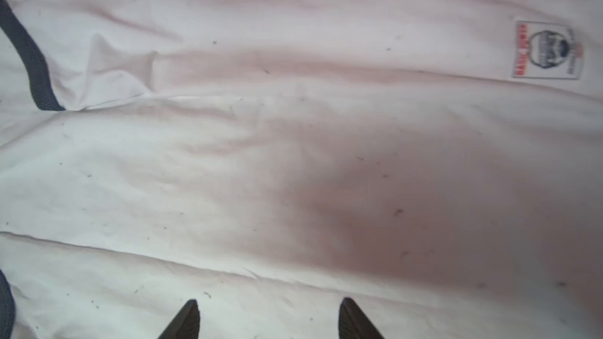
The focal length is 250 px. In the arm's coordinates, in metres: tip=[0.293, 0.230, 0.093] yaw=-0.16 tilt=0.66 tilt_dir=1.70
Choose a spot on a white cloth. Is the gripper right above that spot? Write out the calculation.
White cloth: pixel (261, 150)
Going straight down, the gripper lands at: (288, 271)
Gap right in the image: about -0.017 m
Gap up in the image: about 0.079 m
Image right, in the arm's axes = (cos(yaw), sin(yaw)) = (cos(-0.16), sin(-0.16)) = (0.987, -0.159)
Image up, in the arm's axes = (-sin(yaw), cos(yaw)) = (0.159, 0.987)
Move = gap right * image right + gap up * image up = -0.017 * (0.987, -0.159) + 0.079 * (0.159, 0.987) = (-0.004, 0.081) m
Target = tip + move = (0.293, 0.230) + (-0.004, 0.081) = (0.289, 0.311) m
Length of the move = sqrt((-0.004)^2 + 0.081^2) = 0.081 m
Lined up (within 0.02 m)? 0.081 >= 0.02, so no
